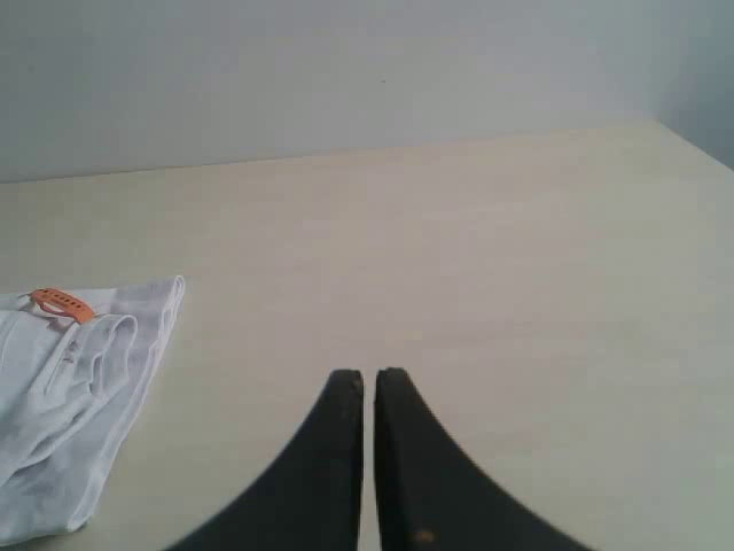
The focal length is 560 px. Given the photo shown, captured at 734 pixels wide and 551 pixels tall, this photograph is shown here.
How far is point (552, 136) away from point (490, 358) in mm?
391

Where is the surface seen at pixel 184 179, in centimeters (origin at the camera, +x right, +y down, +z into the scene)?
(-20.3, -8.4, 63.7)

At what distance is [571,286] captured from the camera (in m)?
0.431

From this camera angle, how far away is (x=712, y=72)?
2.160ft

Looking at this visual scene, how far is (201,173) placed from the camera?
0.646m

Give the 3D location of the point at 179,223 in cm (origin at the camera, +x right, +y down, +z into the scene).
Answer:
(-18.1, -3.1, 55.3)

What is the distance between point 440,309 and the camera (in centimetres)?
41.9

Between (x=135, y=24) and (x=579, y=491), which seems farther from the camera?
(x=135, y=24)

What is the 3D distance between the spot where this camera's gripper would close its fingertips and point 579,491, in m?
0.219

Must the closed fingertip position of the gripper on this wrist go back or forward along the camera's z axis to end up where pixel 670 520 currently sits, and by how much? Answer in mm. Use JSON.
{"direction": "forward", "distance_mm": 154}

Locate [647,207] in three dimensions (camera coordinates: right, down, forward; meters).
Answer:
(0.259, -0.043, 0.523)

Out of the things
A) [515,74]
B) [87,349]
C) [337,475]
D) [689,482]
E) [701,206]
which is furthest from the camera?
[515,74]

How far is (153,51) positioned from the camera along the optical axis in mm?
579

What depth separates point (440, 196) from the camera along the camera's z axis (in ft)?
1.859

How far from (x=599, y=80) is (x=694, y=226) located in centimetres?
23.7

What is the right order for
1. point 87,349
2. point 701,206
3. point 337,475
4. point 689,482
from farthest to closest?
point 701,206 → point 87,349 → point 689,482 → point 337,475

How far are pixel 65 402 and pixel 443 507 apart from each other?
1.126 ft

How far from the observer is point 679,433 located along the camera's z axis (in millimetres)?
315

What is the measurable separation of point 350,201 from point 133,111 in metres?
0.261

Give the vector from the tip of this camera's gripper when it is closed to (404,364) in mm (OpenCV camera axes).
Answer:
(24, 39, 254)

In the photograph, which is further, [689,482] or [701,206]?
[701,206]

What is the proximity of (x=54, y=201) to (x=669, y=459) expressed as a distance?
0.604m

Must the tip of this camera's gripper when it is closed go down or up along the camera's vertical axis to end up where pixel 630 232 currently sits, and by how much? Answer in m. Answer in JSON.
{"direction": "up", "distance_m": 0.053}

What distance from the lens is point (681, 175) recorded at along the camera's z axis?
570 mm

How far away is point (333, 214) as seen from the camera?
552mm

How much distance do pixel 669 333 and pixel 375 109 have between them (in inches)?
15.37

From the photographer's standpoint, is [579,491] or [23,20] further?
[23,20]
